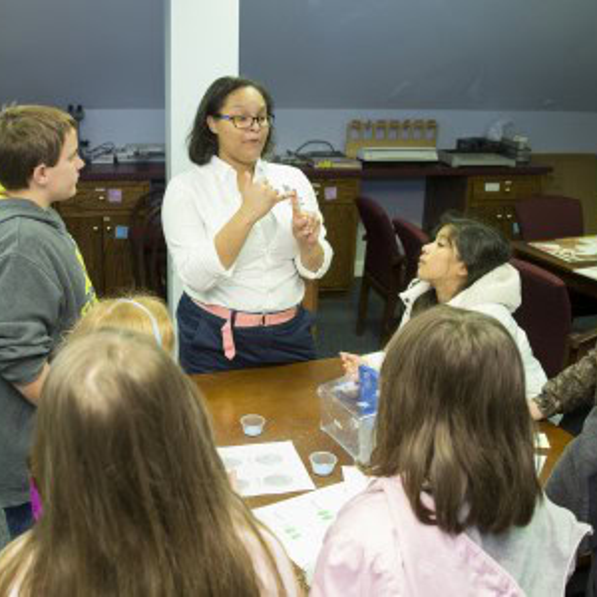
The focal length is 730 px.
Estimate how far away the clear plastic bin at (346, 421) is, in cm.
177.1
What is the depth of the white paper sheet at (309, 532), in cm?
145.5
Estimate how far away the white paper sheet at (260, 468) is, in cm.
161.3
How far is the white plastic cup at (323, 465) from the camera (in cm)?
162.1
